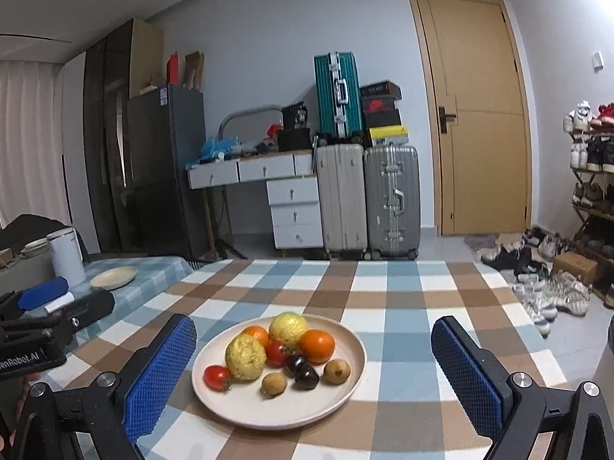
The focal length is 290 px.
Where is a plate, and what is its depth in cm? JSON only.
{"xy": [117, 278], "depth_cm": 89.0}
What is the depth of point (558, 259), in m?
1.13
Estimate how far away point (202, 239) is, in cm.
248.9
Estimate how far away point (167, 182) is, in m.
2.23
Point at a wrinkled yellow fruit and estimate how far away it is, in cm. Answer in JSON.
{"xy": [289, 326], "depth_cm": 35.2}
